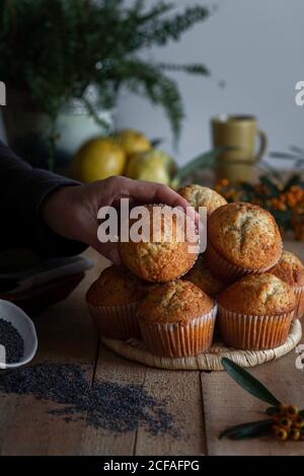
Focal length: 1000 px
Q: Please tell me the depth of the muffin paper liner near (179, 336) as seen from the camera. Roughly is fine.
A: 85 cm
Q: width check, the golden muffin top near (161, 246) vs 3 cm: is it wider
Reply YES or NO.
A: YES
Q: I want to know how far the yellow ceramic mug near (239, 145) is from the golden muffin top near (161, 246). Roughly is fine.
A: 71 cm
Q: Confirm or deny: the yellow ceramic mug is wider than 4.9 cm. Reply YES or NO.
A: YES
